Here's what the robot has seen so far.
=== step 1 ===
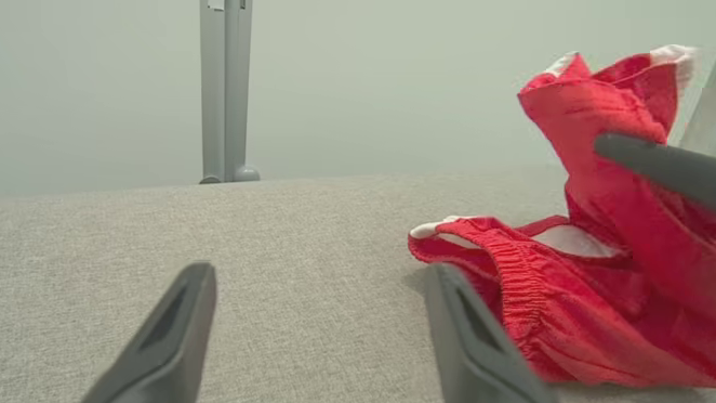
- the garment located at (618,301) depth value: 0.276 m
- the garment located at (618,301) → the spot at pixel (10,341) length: 0.308 m
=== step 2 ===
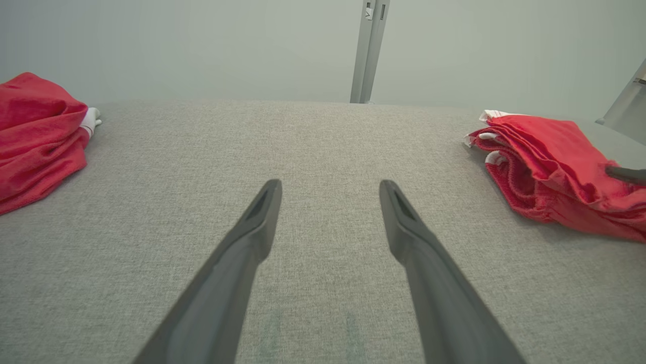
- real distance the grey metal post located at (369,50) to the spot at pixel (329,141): 0.503 m
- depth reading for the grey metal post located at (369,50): 0.685 m
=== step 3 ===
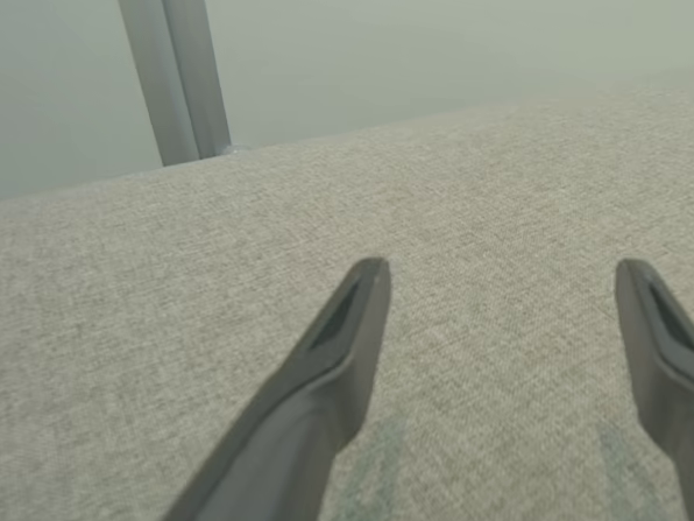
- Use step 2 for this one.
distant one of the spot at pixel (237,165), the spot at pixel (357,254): the spot at pixel (237,165)
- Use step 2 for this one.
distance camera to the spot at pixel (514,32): 0.687 m
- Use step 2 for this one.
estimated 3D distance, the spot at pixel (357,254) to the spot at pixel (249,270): 0.129 m
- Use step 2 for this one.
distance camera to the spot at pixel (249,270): 0.074 m
